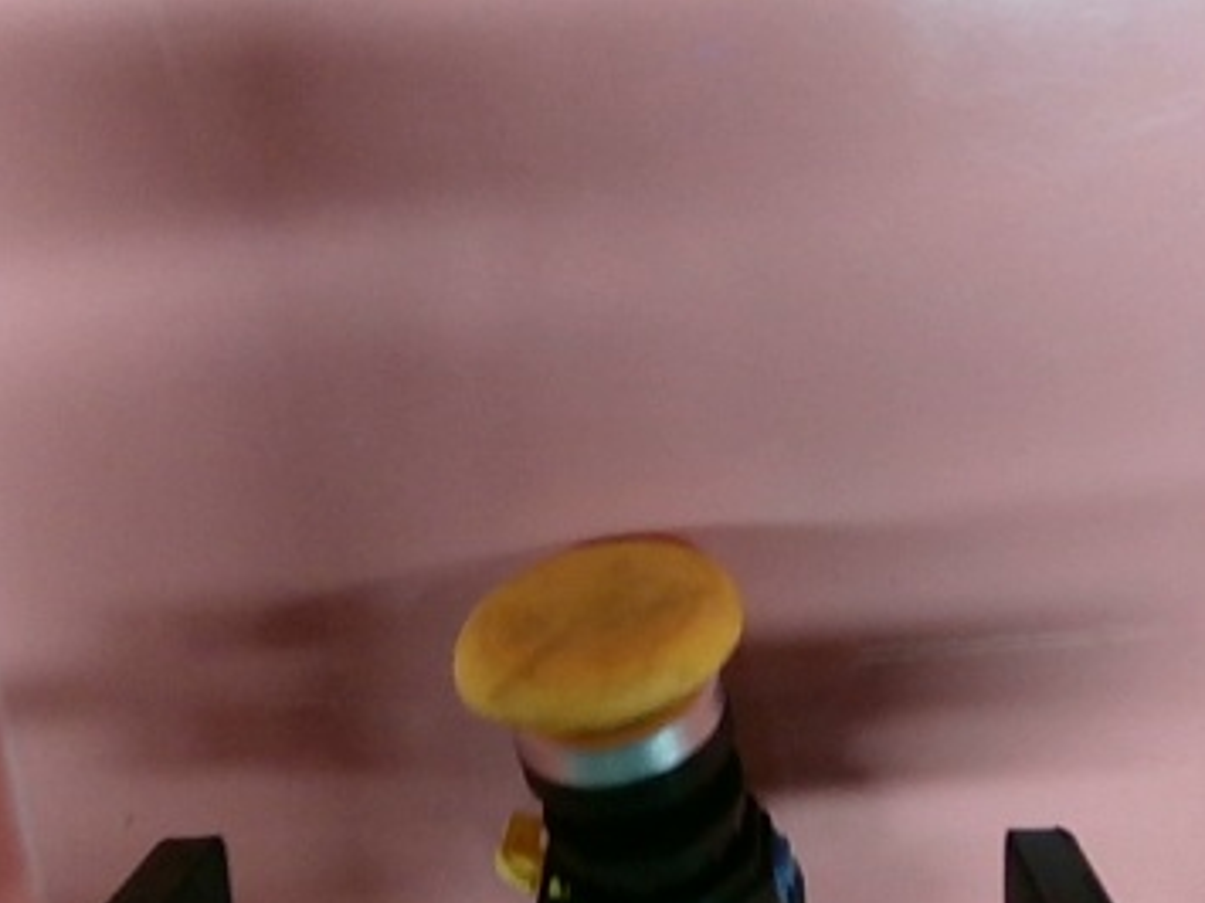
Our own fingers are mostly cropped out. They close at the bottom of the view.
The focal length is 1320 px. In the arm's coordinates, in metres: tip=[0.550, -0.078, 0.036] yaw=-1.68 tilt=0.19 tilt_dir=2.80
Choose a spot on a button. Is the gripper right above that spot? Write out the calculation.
Button: pixel (622, 836)
Where the gripper would land: (630, 795)
Error right in the picture ≈ -0.001 m
Error up in the picture ≈ -0.007 m
Picture right, in the arm's axes = (cos(yaw), sin(yaw)) = (cos(-1.68), sin(-1.68)) = (-0.109, -0.994)
Picture up, in the arm's axes = (-sin(yaw), cos(yaw)) = (0.994, -0.109)
Move = error right * picture right + error up * picture up = -0.001 * (-0.109, -0.994) + (-0.007) * (0.994, -0.109) = (-0.007, 0.002) m
Target = tip + move = (0.550, -0.078) + (-0.007, 0.002) = (0.543, -0.076) m
Distance to move = sqrt((-0.007)^2 + 0.002^2) = 0.007 m
Lined up (within 0.02 m)? 0.007 < 0.02, so yes
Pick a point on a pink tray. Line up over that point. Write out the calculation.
Pink tray: pixel (633, 174)
Where the gripper would land: (630, 795)
Error right in the picture ≈ -0.001 m
Error up in the picture ≈ 0.078 m
Picture right, in the arm's axes = (cos(yaw), sin(yaw)) = (cos(-1.68), sin(-1.68)) = (-0.109, -0.994)
Picture up, in the arm's axes = (-sin(yaw), cos(yaw)) = (0.994, -0.109)
Move = error right * picture right + error up * picture up = -0.001 * (-0.109, -0.994) + 0.078 * (0.994, -0.109) = (0.078, -0.008) m
Target = tip + move = (0.550, -0.078) + (0.078, -0.008) = (0.628, -0.086) m
Distance to move = sqrt(0.078^2 + (-0.008)^2) = 0.078 m
Already lined up (within 0.02 m)? 0.078 >= 0.02, so no
